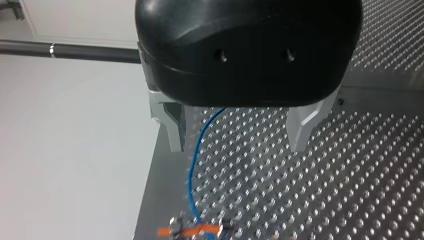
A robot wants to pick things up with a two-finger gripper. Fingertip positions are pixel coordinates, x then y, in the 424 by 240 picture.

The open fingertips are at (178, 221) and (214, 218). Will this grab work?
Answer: Yes

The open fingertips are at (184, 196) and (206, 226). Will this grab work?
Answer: No

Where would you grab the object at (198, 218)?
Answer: [[178, 193], [201, 191]]

